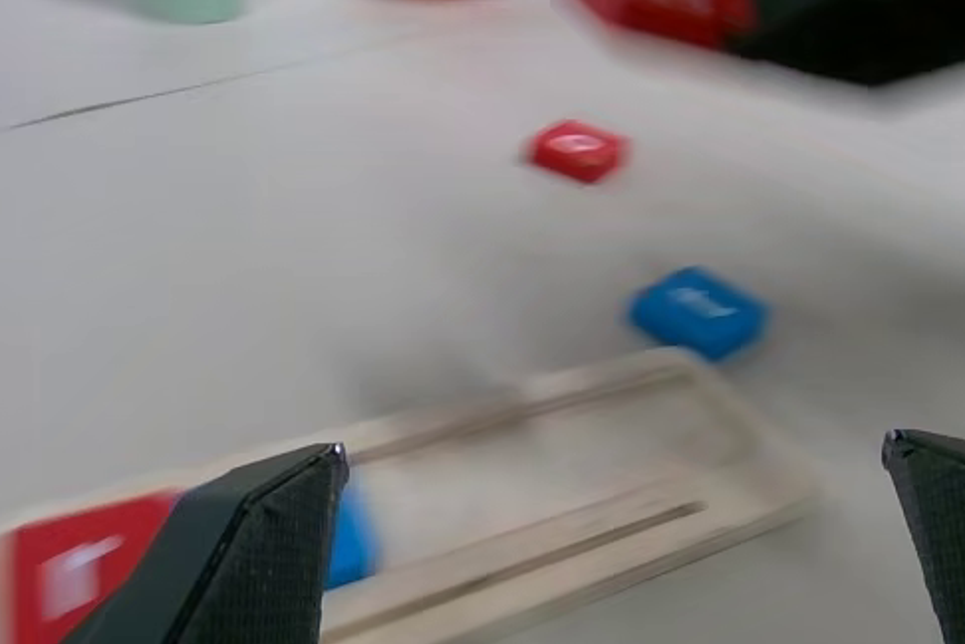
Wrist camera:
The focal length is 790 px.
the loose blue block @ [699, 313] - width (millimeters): 35
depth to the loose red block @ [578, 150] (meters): 0.295
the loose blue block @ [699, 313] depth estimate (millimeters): 223
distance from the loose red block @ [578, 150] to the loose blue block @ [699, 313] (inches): 4.2
